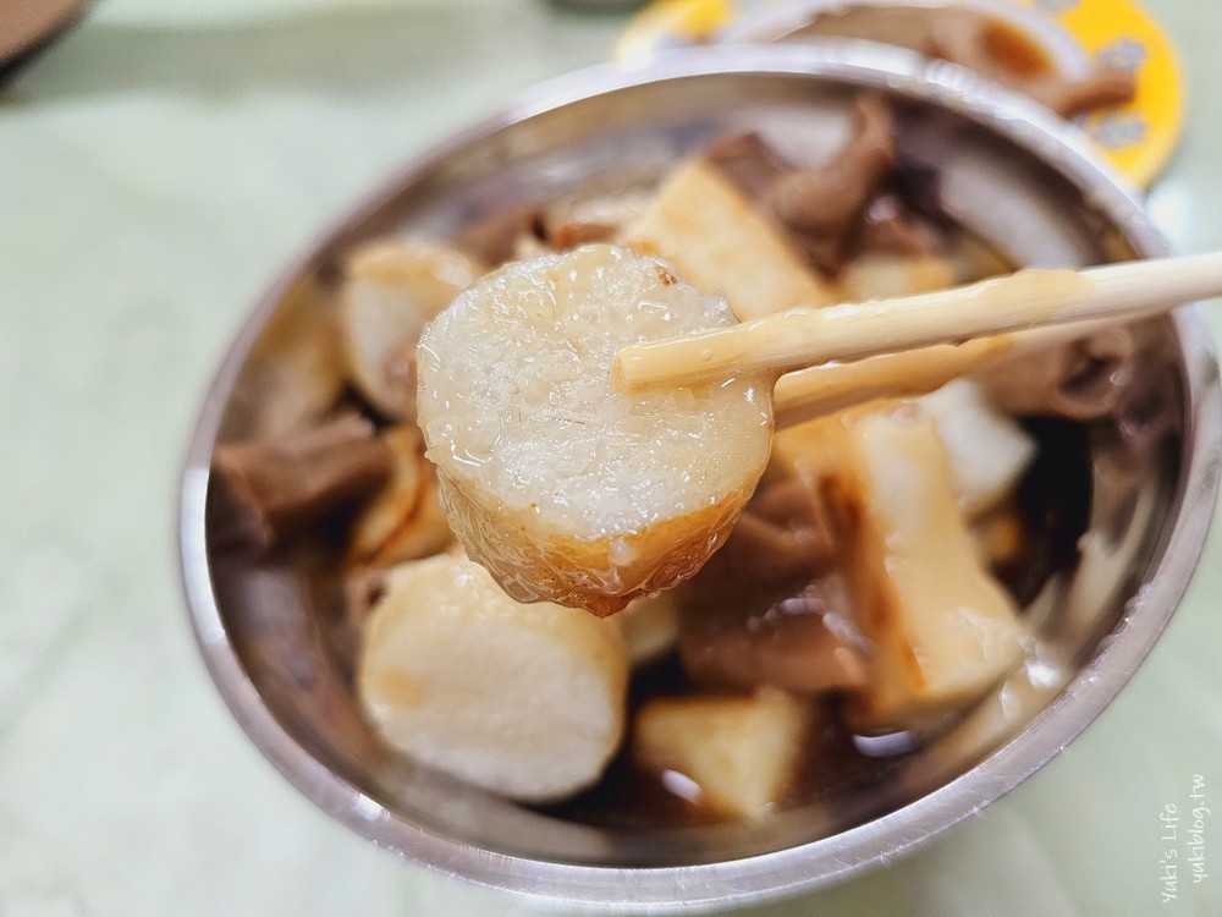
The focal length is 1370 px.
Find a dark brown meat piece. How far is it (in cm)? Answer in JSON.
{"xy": [771, 603], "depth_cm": 18.0}
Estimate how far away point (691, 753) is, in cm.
17.8
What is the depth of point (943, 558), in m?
0.176
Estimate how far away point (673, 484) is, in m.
0.137
